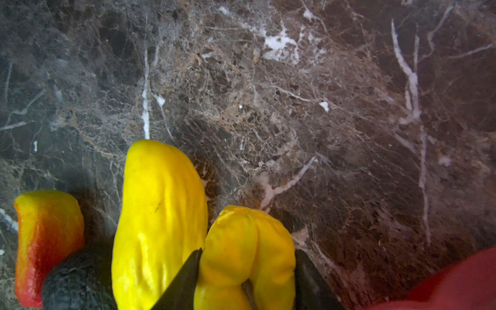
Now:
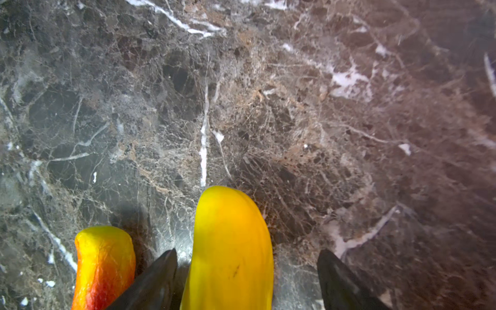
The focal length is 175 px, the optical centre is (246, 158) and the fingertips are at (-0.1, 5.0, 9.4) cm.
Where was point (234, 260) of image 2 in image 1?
[156, 198]
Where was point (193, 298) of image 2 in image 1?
[123, 233]
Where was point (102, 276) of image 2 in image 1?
[44, 231]
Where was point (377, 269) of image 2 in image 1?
[298, 209]
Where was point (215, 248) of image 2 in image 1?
[139, 190]
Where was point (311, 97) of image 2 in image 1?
[245, 60]
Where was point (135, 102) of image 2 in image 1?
[72, 67]
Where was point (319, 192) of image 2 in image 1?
[252, 148]
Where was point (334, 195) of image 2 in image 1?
[264, 150]
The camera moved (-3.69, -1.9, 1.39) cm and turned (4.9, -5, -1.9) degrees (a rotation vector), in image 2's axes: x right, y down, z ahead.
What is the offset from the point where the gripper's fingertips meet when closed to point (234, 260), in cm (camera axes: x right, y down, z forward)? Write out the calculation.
In image 1: (156, 198)
Lens distortion: small
Corrected for the turn = (156, 198) rotated by (-4.9, 5, 1.9) degrees = (171, 209)
Parallax in x = 171 - 234 = -63 px
Pixels from centre = 171 - 246 = -75 px
Depth = (focal length * move right - pixels from centre * move ahead) / parallax = (175 * (-3.69) - (-75) * 1.39) / (-63) = (-645.75 - (-104.25)) / (-63) = -541.5 / (-63) = 8.6 cm
Right of the camera ~ -0.6 cm
Down from the camera ~ 4.7 cm
From the fingertips = (right, down, depth) - fingertips = (-0.6, 4.7, 8.6) - (-0.1, 5.0, 9.4) = (-0.5, -0.3, -0.8) cm
If I closed now, would that point be between the fingertips? yes
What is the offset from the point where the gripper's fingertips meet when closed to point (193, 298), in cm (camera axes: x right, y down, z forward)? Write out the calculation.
In image 1: (123, 233)
Lens distortion: small
Corrected for the turn = (123, 233) rotated by (-4.9, 5, 1.9) degrees = (138, 243)
Parallax in x = 138 - 193 = -55 px
Pixels from centre = 138 - 246 = -108 px
Depth = (focal length * move right - pixels from centre * move ahead) / parallax = (175 * (-3.69) - (-108) * 1.39) / (-55) = (-645.75 - (-150.12)) / (-55) = -495.63 / (-55) = 9.0 cm
Right of the camera ~ -2.7 cm
Down from the camera ~ 6.8 cm
From the fingertips = (right, down, depth) - fingertips = (-2.7, 6.8, 9.0) - (-0.1, 5.0, 9.4) = (-2.6, 1.8, -0.4) cm
If I closed now, would that point be between the fingertips? maybe
